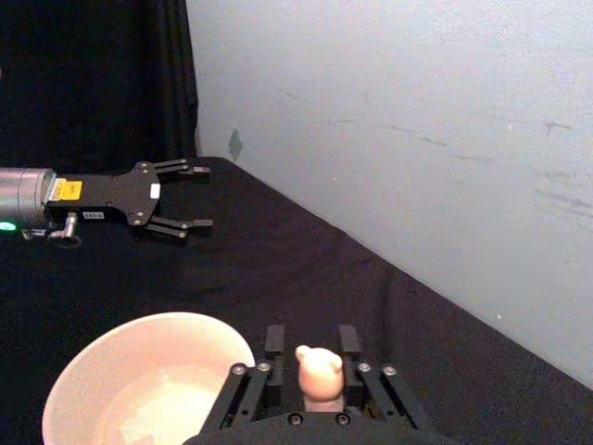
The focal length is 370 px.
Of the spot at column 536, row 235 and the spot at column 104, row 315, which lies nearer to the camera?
the spot at column 536, row 235
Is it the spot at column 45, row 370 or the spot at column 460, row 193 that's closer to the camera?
the spot at column 45, row 370
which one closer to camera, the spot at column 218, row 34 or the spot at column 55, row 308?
the spot at column 55, row 308
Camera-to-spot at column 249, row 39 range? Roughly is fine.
67 cm
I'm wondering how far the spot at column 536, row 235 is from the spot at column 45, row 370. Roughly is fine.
49 cm
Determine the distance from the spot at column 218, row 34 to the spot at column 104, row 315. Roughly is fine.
62 cm
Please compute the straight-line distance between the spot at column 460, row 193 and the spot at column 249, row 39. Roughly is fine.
49 cm
